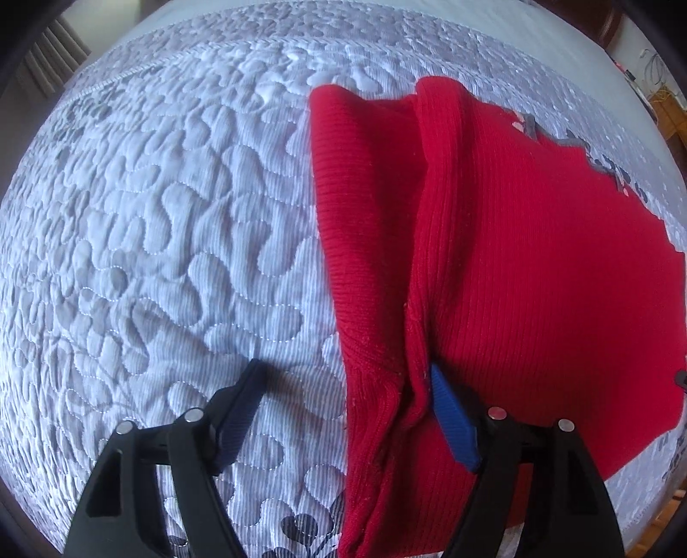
Input: how far between the grey-white quilted bedspread at [172, 241] and pixel [238, 263]
Output: 0.041 m.
Input: From where this photo was taken, how far away is pixel [326, 245]?
Output: 0.108 m.
Input: which one closer to camera, the red knit garment at [537, 266] or pixel [507, 416]?
Output: Pixel [507, 416].
Input: how far away is the grey-white quilted bedspread at [172, 241] from the camera in this shot
Output: 0.110 m.
Input: Give me the depth of pixel [459, 84].
Output: 0.118 m.
